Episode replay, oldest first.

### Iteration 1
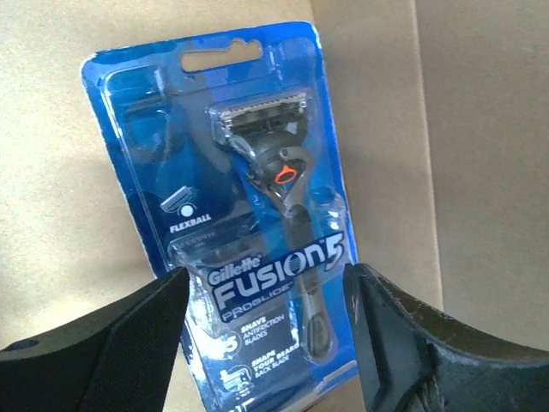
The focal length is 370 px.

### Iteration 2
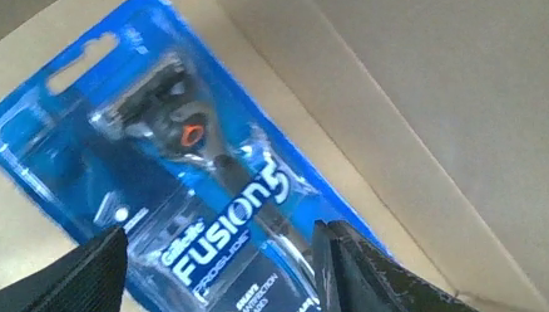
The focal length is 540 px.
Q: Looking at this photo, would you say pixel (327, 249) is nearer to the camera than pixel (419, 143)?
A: yes
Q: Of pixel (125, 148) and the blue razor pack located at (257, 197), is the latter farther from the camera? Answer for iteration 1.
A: yes
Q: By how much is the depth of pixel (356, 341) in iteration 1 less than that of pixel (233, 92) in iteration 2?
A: 4.8 inches
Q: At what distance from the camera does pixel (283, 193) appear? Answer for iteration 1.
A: 6.9 inches
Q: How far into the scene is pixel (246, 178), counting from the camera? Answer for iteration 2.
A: 9.4 inches
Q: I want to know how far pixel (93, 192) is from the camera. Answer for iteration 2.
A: 8.9 inches
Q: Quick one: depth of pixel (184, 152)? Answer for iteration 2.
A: 9.3 inches
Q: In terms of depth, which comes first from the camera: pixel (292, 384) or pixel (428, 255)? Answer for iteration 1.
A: pixel (428, 255)
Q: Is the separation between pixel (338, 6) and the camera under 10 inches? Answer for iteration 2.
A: yes
